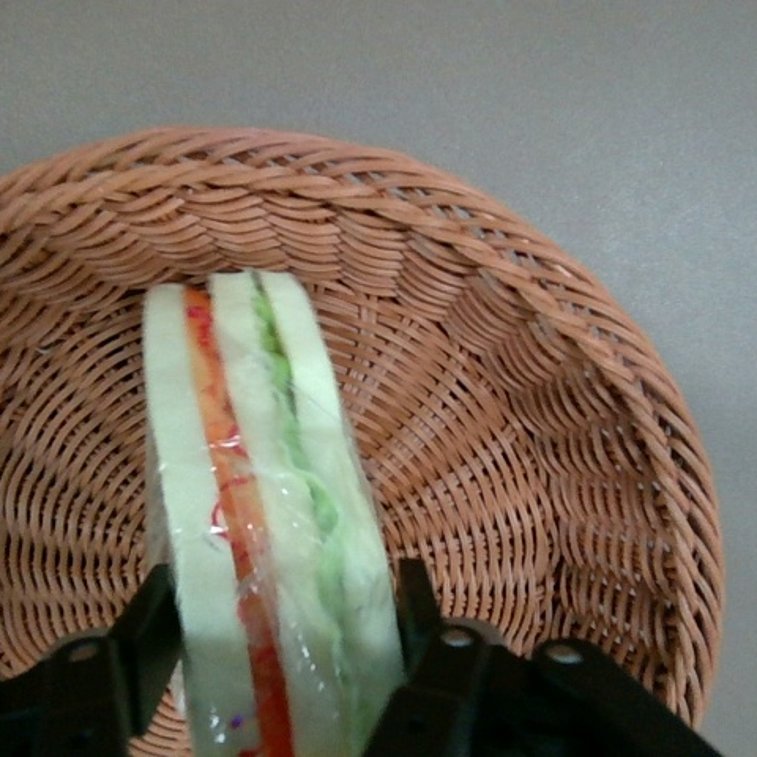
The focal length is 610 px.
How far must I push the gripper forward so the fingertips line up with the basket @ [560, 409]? 4.1 centimeters.
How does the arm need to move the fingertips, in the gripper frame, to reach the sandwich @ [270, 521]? Left 1.1 centimeters, up 2.7 centimeters and back 2.5 centimeters.
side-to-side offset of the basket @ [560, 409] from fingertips Right 7.3 centimeters.
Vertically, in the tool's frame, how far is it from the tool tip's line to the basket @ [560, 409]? Up 3.9 centimeters.
